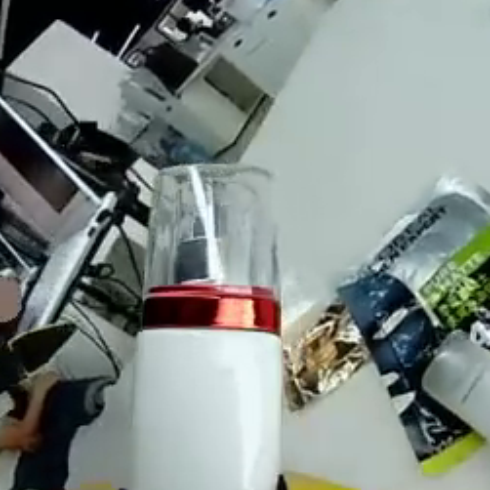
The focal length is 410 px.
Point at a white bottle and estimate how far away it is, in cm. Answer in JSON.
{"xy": [207, 412], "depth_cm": 9.2}
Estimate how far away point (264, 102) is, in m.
3.450
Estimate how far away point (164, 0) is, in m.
4.298
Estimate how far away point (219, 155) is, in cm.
366.7
